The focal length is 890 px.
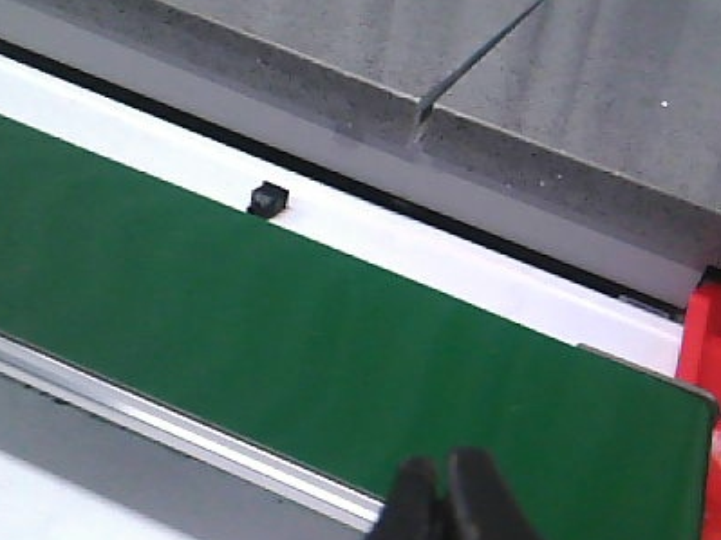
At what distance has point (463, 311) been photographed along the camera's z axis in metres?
0.465

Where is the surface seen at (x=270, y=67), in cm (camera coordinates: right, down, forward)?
(-6.4, -14.5, 65.0)

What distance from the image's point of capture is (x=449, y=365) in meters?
0.429

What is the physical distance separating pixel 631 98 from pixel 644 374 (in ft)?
1.081

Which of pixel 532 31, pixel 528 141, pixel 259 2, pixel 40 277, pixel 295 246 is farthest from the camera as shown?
pixel 532 31

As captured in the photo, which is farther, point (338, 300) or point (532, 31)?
point (532, 31)

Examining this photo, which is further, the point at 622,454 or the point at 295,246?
the point at 295,246

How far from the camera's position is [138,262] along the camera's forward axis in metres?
0.451

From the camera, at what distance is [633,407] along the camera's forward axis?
1.406ft

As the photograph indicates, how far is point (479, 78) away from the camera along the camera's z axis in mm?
669

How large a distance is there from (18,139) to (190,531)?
0.827 feet

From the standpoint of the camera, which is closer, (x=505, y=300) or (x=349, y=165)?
(x=505, y=300)

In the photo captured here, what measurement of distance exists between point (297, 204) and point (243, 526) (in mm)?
293

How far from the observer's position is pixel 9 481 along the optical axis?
421 mm

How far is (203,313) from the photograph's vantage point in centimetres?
42.7

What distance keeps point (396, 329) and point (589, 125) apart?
0.283 meters

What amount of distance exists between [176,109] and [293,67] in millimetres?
125

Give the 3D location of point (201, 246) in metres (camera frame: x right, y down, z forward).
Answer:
(-0.082, -0.012, 0.470)

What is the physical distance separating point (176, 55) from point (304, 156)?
0.118 meters

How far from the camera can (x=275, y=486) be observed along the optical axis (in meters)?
0.371

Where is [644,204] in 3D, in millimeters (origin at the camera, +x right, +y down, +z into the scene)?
(190, -44, 584)

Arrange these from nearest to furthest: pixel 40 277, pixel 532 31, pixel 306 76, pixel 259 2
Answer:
pixel 40 277, pixel 306 76, pixel 259 2, pixel 532 31

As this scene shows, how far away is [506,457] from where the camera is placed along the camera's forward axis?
0.386 metres
